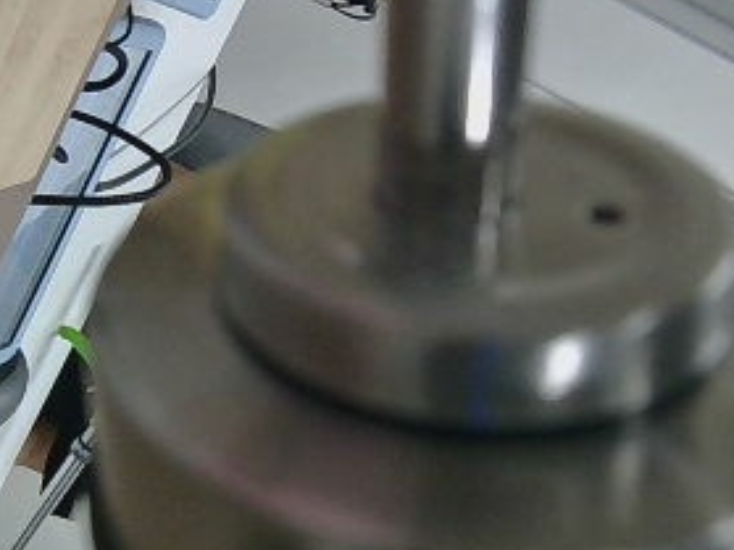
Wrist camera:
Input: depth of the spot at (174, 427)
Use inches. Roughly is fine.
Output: 7in
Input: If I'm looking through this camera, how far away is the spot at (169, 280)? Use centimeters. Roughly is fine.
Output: 21cm
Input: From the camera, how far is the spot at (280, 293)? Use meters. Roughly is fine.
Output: 0.19m
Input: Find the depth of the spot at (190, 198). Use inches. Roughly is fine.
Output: 9in
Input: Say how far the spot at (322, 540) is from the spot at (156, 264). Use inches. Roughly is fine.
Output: 3in
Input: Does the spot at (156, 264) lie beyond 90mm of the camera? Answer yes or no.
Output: yes
